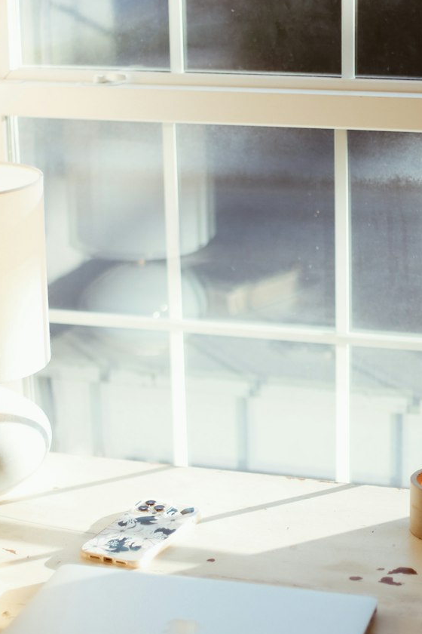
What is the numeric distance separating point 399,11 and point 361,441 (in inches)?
28.2

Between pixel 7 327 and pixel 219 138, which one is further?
pixel 219 138

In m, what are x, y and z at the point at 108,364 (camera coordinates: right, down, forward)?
(-0.19, 0.09, 2.15)

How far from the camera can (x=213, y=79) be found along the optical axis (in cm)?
194

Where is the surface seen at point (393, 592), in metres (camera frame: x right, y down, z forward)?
(0.22, 0.33, 1.42)

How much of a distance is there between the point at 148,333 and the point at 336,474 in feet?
1.37

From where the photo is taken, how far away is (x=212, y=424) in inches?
83.4

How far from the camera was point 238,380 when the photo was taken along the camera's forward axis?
2093 mm

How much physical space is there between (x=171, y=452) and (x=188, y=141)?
565mm

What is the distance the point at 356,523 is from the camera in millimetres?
1596

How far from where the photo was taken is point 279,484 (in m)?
1.73

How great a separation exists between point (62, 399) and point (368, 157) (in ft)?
2.40

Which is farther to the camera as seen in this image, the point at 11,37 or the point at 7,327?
the point at 11,37

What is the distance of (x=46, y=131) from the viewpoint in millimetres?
2067

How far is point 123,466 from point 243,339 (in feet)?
1.22

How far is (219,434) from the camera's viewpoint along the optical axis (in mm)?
2120

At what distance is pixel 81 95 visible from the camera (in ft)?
6.50

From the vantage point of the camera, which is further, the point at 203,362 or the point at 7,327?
the point at 203,362

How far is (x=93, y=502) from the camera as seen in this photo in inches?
66.7

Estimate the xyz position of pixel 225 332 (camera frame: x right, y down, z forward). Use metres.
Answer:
(0.03, 0.03, 2.05)

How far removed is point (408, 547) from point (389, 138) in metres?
0.68
